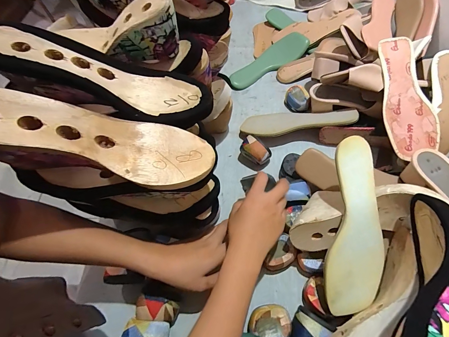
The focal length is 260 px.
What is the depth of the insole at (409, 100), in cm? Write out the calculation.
Edge pixels: (382, 39), (420, 149)
Physical size ≈ 21.4 cm
Apparent size = √((420 − 382)² + (149 − 39)²) = 116 px
Depth = focal length × physical size / apparent size = 260 × 21.4 / 116 = 48.0 cm
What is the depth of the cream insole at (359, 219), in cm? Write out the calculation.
Edge pixels: (362, 137), (345, 316)
Physical size ≈ 25.5 cm
Apparent size = √((362 − 345)² + (316 − 137)²) = 180 px
Depth = focal length × physical size / apparent size = 260 × 25.5 / 180 = 36.8 cm
